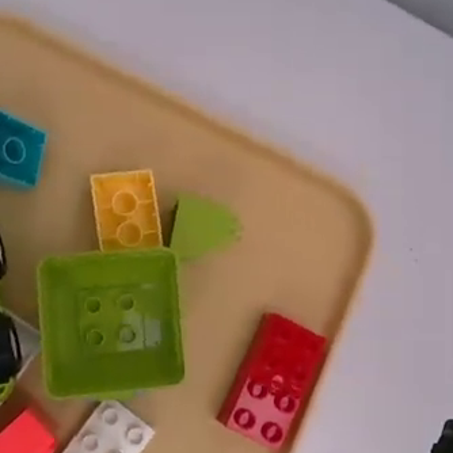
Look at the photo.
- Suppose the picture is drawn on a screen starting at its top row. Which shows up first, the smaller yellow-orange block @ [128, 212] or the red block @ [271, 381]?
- the smaller yellow-orange block
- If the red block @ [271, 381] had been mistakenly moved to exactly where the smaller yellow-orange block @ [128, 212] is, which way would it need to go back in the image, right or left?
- right
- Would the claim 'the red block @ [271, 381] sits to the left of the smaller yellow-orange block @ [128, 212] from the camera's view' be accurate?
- no
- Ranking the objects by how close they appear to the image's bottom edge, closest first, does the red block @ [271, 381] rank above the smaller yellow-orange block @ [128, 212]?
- yes
